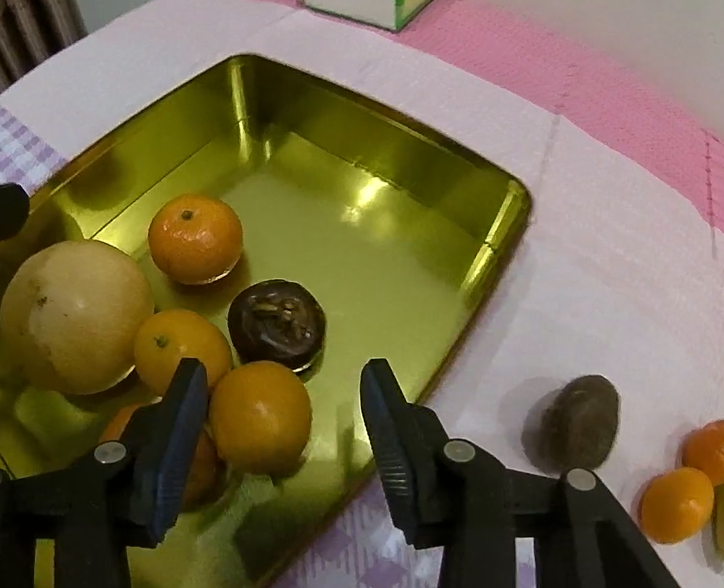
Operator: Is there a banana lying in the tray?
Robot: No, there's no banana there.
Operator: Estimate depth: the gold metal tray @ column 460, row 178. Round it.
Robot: 19 cm
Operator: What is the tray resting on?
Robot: A table covered with patterned cloth.
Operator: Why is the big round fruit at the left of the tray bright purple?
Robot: It isn't purple; it's pale yellow.
